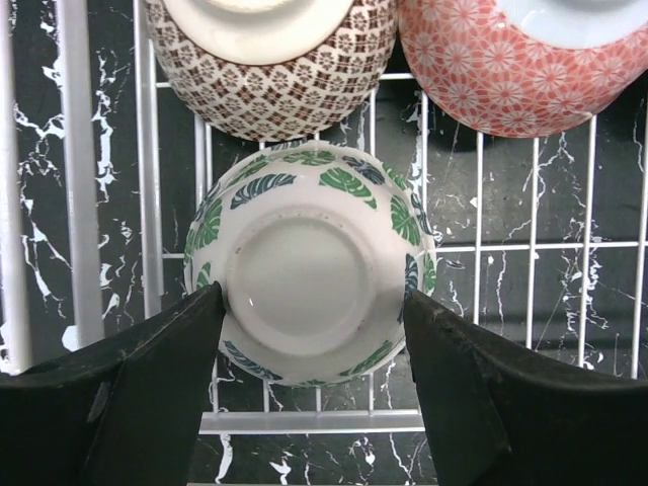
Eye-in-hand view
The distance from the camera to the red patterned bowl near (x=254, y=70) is 145mm.
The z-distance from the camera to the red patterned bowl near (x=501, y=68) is 152mm.
